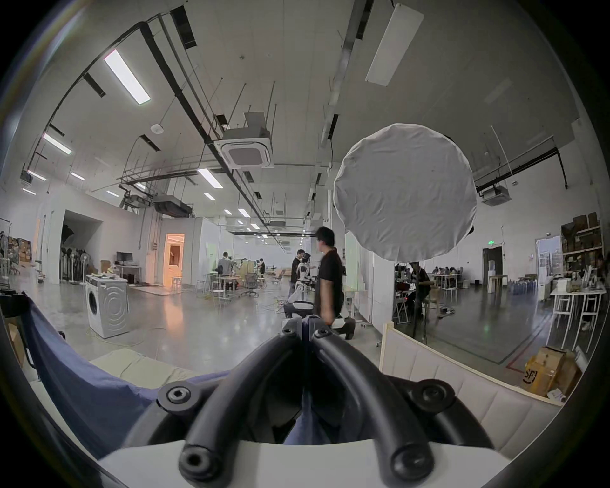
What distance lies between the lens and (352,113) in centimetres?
390.1

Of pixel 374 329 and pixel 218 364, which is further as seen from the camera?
pixel 374 329

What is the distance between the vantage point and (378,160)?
0.794 metres

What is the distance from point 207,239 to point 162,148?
407.1 centimetres

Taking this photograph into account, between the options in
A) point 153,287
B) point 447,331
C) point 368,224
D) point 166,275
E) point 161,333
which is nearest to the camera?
point 368,224

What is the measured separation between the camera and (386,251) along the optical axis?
108.9 cm

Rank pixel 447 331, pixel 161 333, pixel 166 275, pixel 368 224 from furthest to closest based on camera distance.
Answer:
pixel 166 275, pixel 447 331, pixel 161 333, pixel 368 224

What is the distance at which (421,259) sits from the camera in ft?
3.178

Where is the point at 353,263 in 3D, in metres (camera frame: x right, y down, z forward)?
(1.103, 0.441, 3.992)

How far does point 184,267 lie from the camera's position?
6.065 m

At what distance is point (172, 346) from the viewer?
6.135 ft

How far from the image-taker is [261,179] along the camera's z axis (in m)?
7.513

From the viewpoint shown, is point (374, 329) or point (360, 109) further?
point (360, 109)

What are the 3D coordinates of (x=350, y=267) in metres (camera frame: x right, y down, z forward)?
(1.043, 0.531, 4.075)

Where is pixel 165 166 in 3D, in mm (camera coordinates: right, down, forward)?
(-5720, -3163, 5493)

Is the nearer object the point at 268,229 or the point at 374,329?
the point at 374,329

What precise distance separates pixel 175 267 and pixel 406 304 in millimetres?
8221

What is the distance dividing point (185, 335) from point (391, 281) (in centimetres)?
346.8

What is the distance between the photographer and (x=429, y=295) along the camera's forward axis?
3386mm

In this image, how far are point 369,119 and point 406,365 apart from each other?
5.412 meters

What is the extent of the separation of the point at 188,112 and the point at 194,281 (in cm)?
581.3

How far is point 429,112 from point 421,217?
4978mm

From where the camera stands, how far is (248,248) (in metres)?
7.466
